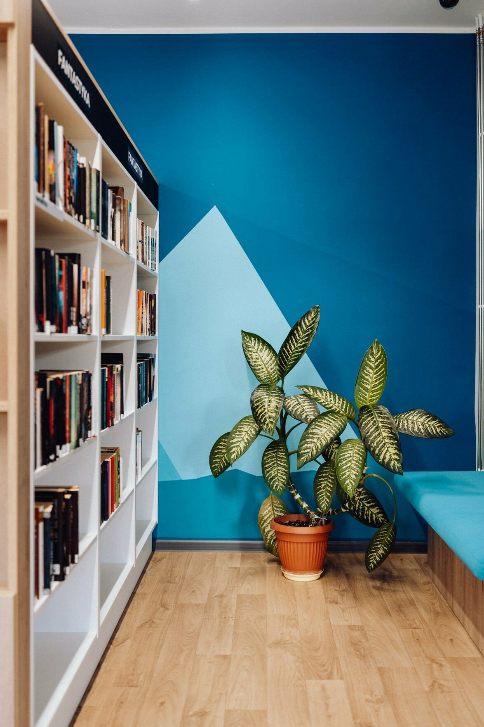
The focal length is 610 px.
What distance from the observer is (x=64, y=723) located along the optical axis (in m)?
1.90

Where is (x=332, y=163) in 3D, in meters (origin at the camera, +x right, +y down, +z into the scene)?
(0.53, -1.17, 3.58)

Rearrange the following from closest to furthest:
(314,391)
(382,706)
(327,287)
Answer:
(382,706) < (314,391) < (327,287)

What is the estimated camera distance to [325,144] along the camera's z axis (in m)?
3.58

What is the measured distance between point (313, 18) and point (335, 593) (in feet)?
10.2

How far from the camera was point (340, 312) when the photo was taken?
3589mm

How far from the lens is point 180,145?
361 centimetres

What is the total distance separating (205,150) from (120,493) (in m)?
2.06

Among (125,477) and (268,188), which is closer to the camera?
(125,477)

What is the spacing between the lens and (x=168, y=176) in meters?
3.62

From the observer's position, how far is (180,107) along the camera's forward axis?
3.60m

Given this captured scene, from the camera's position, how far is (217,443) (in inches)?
127

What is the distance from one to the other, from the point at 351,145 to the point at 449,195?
641mm

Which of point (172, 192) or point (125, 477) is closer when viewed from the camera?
point (125, 477)

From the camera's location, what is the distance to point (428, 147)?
11.7 feet

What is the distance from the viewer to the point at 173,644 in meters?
2.49

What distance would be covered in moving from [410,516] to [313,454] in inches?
46.9

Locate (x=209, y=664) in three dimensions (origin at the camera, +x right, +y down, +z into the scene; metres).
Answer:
(-0.12, 1.14, 2.33)

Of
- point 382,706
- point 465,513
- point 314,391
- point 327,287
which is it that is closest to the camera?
point 382,706

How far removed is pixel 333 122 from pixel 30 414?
2715 millimetres

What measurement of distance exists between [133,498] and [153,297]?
3.80 ft

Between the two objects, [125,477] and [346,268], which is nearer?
[125,477]

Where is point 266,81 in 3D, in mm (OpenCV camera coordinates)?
(147, -1659, 3577)
